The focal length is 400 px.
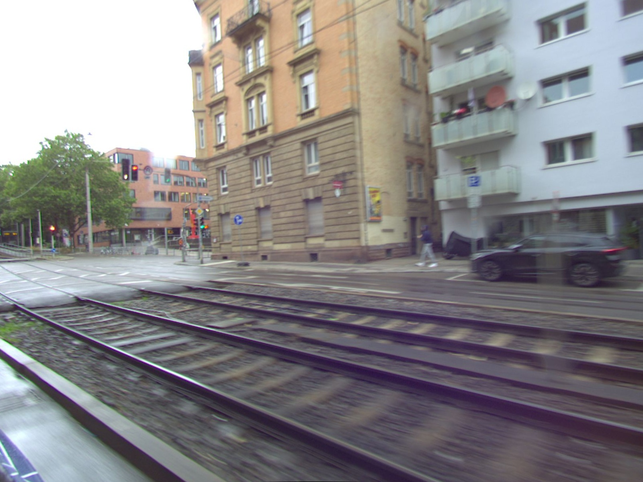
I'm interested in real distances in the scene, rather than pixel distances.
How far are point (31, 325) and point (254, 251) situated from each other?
18.5m

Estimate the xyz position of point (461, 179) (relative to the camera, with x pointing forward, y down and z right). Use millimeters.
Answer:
(19545, -2910, 6795)

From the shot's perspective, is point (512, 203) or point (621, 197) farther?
point (512, 203)

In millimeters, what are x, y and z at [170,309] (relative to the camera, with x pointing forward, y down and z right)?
(10148, 1681, -3834)

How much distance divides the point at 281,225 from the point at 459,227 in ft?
33.9

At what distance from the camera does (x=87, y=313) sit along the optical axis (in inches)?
388

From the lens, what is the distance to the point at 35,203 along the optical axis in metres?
52.4

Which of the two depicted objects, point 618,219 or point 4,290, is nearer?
point 4,290

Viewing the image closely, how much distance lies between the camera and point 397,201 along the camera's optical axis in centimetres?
2364

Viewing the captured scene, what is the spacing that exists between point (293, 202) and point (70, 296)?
14.1m

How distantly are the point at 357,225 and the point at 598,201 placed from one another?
418 inches

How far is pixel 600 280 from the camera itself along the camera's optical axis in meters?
11.6

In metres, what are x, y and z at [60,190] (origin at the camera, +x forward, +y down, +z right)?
(56.21, -7.01, -36.90)

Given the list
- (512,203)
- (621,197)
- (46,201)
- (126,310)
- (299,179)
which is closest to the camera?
(126,310)

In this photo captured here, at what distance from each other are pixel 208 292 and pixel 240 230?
15411 millimetres

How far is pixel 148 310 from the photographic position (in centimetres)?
1010

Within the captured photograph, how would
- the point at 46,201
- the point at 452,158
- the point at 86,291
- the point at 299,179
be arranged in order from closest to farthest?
the point at 86,291, the point at 452,158, the point at 299,179, the point at 46,201

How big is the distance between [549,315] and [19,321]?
35.4 ft

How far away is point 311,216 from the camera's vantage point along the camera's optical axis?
2352cm

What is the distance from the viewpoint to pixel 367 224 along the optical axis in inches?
839

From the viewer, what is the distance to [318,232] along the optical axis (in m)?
23.2

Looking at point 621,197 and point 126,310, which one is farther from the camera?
point 621,197

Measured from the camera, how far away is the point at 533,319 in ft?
23.3
